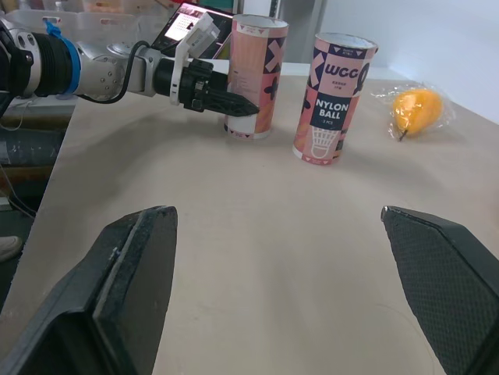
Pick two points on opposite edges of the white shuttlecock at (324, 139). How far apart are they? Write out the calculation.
True size ≈ 3.7 cm
Edges: (321, 158), (326, 129)
Size in pixels = sqrt((326 - 321)^2 + (158 - 129)^2) = 29 px
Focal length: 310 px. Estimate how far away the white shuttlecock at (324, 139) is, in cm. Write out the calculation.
Distance = focal length * true size / size in pixels = 310 * 3.7 / 29 = 39.6 cm
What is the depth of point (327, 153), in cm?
38.5
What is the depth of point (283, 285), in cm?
24.0
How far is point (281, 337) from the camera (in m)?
0.21
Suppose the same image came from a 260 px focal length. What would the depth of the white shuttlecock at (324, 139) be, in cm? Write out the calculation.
Distance = focal length * true size / size in pixels = 260 * 3.7 / 29 = 33.2 cm
